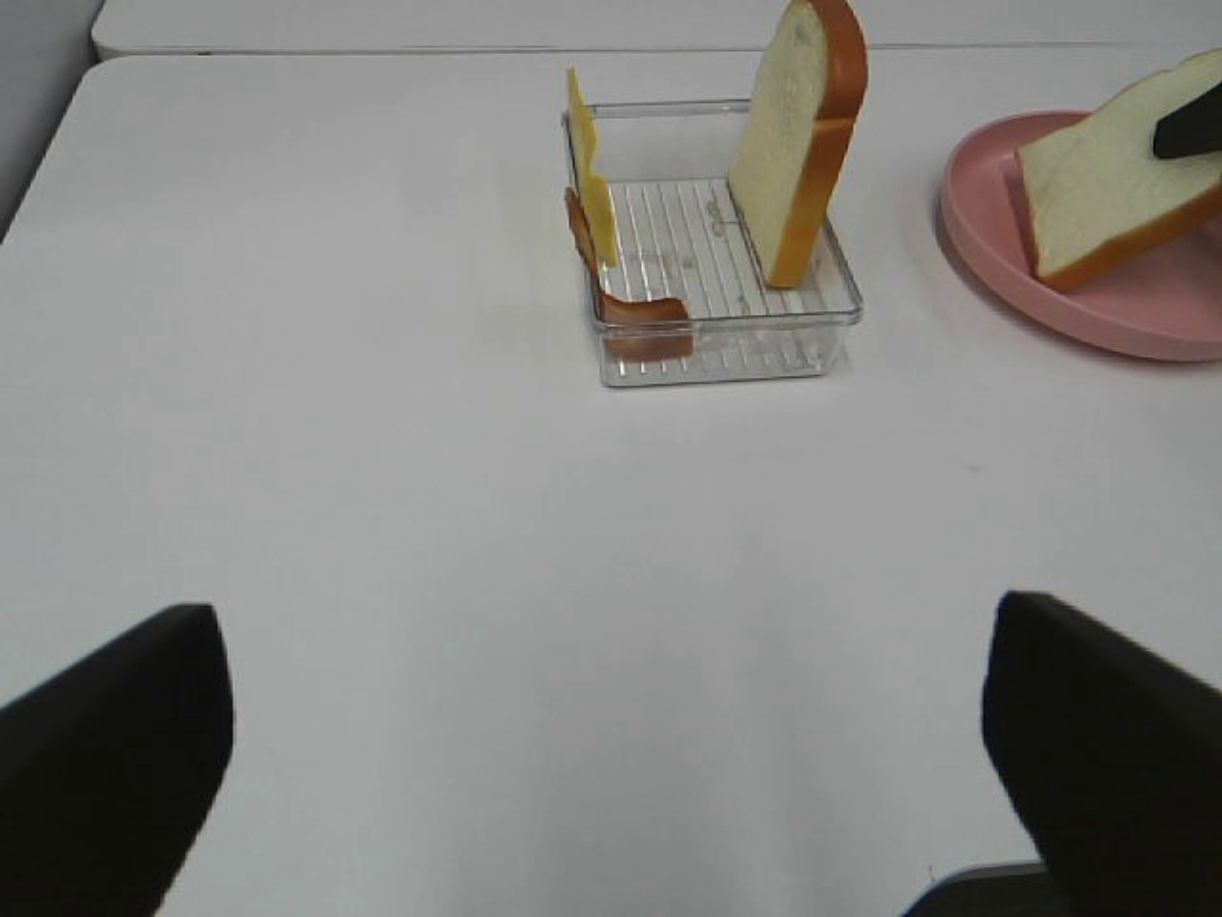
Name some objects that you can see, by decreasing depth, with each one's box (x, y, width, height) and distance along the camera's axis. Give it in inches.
clear wire basket: [588, 99, 275, 289]; 22.4 in
pink plate: [941, 111, 281, 250]; 21.1 in
yellow cheese slice: [567, 67, 52, 199]; 20.1 in

